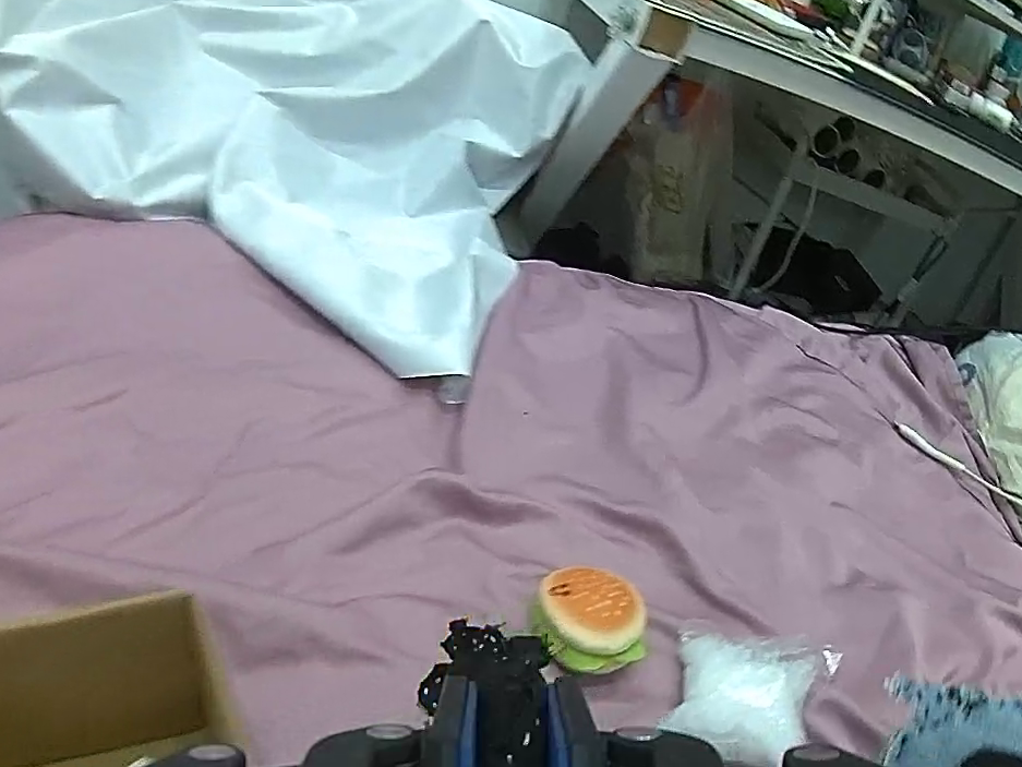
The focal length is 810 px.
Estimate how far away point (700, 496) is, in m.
0.485
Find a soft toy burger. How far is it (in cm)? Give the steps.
Location: (592, 619)
Edges: (533, 620), (647, 620)
Size in the image = 647 − 533 = 114 px
Physical size ≈ 5.3 cm
Depth = focal length × physical size / size in the image = 810 × 5.3 / 114 = 37.7 cm
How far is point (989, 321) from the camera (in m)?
1.289
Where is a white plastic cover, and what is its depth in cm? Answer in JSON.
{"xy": [139, 32], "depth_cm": 57.0}
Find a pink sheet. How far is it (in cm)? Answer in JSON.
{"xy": [96, 411], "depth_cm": 41.8}
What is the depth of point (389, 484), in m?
0.438
